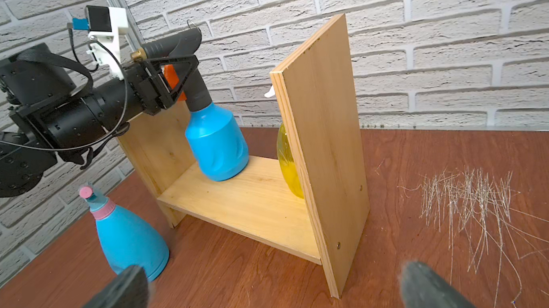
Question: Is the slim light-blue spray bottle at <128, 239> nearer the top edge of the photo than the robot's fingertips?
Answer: yes

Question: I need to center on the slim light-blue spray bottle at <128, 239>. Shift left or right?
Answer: left

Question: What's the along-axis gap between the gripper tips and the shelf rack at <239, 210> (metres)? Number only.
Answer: 0.268

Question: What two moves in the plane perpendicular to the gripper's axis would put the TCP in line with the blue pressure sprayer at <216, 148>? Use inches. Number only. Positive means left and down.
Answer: (+4.3, +5.9)

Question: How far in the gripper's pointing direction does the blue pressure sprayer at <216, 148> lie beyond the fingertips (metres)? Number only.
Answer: 0.335

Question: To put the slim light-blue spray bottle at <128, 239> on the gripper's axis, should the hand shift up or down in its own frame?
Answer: down

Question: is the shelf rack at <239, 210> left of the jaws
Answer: yes

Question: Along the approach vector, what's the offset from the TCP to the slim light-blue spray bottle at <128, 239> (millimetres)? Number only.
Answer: 243

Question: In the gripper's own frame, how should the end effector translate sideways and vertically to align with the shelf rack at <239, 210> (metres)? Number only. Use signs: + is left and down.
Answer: (+0.064, +0.218)

